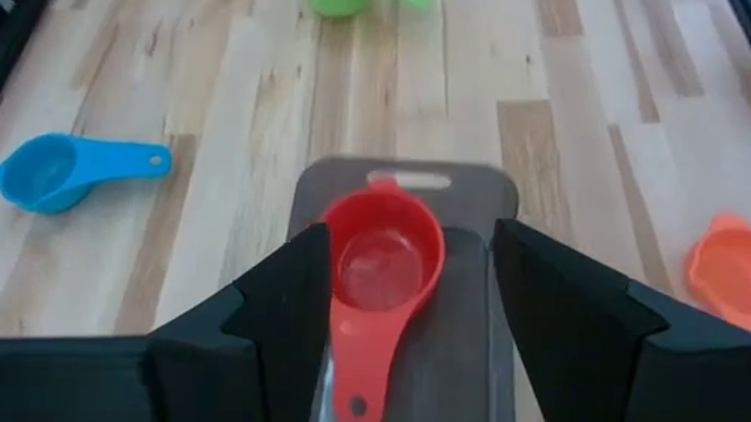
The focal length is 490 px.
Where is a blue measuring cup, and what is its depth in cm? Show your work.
Position in the image: (48, 175)
Opposite edges: (0, 191), (140, 142)
Apparent span = √((140 - 0)² + (191 - 142)²) = 148 px
Actual span ≈ 11.4 cm
Depth = focal length × actual span / apparent span = 490 × 11.4 / 148 = 37.7 cm
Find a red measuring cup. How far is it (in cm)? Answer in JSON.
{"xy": [386, 243], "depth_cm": 35.5}
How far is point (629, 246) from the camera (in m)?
0.353
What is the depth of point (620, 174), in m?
0.383
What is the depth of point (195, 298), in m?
0.362
